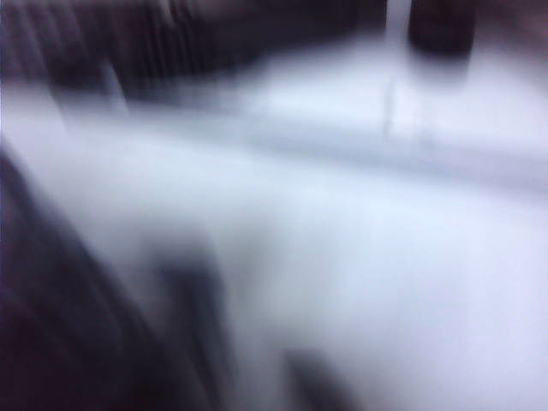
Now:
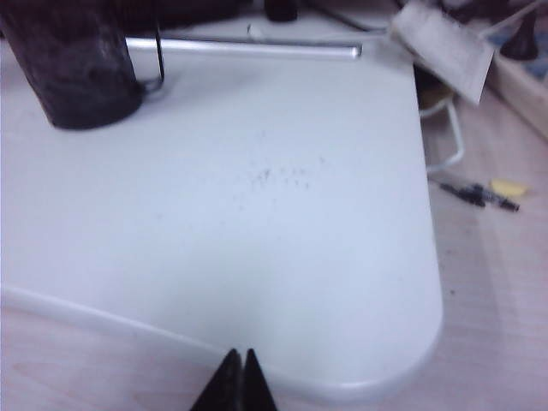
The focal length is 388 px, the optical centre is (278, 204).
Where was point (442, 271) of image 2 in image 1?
out of view
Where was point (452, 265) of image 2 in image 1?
out of view
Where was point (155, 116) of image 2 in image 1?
out of view
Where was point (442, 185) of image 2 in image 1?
out of view
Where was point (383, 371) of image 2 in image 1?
out of view
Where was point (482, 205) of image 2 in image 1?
out of view
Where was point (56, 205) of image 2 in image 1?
out of view
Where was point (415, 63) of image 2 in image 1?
out of view
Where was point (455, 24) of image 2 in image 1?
out of view
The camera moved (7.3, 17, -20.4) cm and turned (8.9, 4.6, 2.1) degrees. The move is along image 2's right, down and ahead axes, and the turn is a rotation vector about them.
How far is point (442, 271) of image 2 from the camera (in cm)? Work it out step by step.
Same point in image 1: out of view, so can't triangulate
Depth ≈ 25.3 cm
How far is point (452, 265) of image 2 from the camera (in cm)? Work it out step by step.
Same point in image 1: out of view, so can't triangulate
Depth ≈ 25.7 cm
